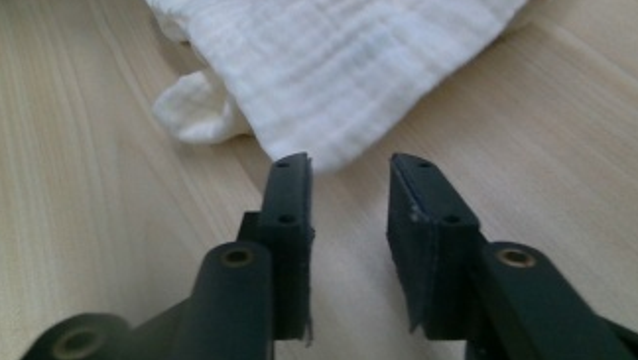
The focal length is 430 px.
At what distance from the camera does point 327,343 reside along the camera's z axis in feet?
0.383

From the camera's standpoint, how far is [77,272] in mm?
141

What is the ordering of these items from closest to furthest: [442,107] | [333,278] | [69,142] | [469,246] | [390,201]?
[469,246], [390,201], [333,278], [442,107], [69,142]

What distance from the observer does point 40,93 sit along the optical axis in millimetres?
188

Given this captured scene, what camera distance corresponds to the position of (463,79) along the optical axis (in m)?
0.149

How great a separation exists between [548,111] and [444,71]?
0.038 metres

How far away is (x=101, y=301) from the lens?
0.134 metres

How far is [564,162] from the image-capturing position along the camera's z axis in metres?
0.129

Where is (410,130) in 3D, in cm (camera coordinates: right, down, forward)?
(3.1, -1.7, 14.4)

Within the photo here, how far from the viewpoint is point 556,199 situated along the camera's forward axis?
124 millimetres

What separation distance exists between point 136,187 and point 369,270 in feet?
0.289

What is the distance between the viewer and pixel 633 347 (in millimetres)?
62

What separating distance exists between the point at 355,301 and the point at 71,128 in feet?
0.445

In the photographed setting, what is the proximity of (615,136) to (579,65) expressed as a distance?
2.9 centimetres

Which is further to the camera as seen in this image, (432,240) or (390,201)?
(390,201)

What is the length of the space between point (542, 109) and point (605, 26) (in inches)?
1.73

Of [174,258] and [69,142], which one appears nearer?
[174,258]

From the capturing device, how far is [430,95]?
149 millimetres

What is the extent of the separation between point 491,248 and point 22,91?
209 mm

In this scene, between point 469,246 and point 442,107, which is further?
point 442,107

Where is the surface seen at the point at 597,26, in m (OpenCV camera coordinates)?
(0.099, -0.055, 0.150)

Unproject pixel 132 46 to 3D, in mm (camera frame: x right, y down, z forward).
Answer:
(-85, -61, 192)

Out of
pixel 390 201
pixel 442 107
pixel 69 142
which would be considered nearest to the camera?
pixel 390 201
